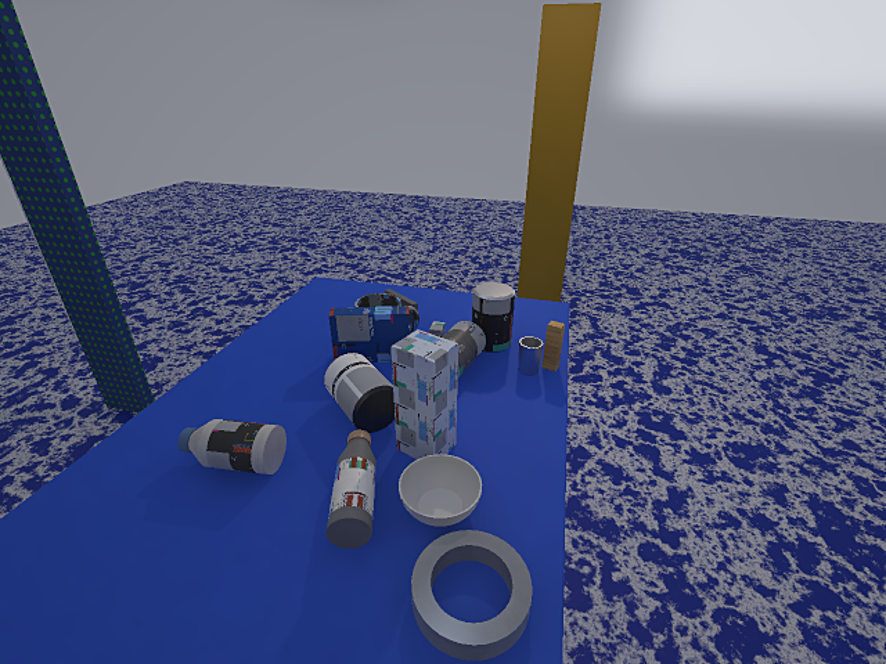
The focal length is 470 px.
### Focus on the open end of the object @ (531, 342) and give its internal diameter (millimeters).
Roughly 34 mm

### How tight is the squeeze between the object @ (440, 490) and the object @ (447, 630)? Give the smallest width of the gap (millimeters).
Roughly 9 mm

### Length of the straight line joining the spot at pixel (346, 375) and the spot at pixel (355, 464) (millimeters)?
Roughly 152 mm

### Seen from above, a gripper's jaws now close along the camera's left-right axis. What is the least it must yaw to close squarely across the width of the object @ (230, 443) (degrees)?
Roughly 82°

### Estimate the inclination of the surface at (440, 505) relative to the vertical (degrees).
Roughly 90°

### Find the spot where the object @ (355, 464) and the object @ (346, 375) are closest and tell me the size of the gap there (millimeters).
Roughly 22 mm

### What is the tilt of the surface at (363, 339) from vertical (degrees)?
Roughly 0°

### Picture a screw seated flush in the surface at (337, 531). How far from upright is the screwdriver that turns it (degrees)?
Roughly 90°

